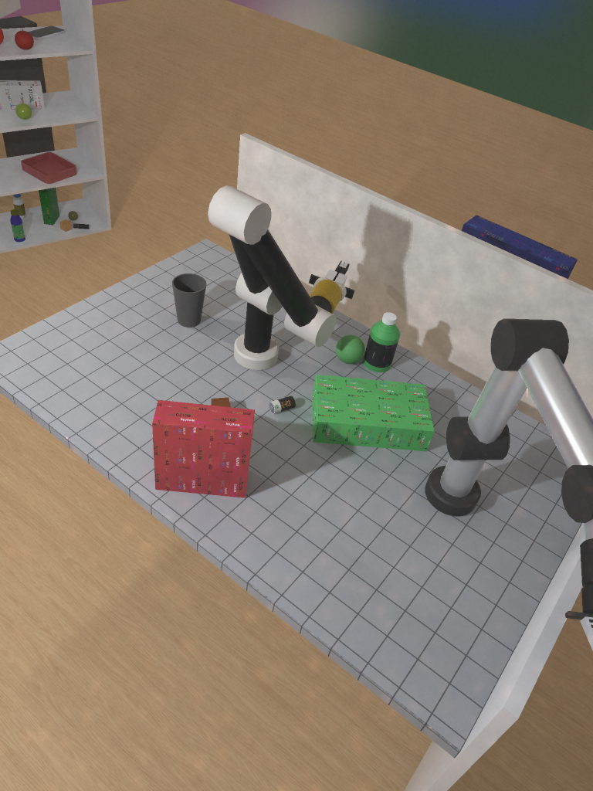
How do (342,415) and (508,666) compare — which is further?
(342,415)

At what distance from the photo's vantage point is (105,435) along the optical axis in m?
1.249

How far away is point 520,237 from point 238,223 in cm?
182.2

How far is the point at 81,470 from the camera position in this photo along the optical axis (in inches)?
78.74

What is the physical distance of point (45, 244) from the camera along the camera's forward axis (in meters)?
2.859

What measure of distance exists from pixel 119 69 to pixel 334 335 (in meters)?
3.891

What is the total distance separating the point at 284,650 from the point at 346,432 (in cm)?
71.9

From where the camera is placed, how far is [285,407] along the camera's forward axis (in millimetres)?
1340

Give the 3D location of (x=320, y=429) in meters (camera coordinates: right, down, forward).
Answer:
(0.048, 0.067, 1.275)

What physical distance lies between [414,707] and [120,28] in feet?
18.508

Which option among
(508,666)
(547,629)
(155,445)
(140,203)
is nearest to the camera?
(547,629)

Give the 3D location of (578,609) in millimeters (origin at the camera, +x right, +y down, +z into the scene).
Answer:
(820, 622, 1862)

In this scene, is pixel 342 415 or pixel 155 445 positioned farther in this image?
pixel 342 415

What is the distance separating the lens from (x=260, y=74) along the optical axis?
15.715 feet

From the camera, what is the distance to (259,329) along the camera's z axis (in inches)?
54.29

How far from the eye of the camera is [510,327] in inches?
36.67

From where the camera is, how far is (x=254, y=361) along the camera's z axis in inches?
55.65
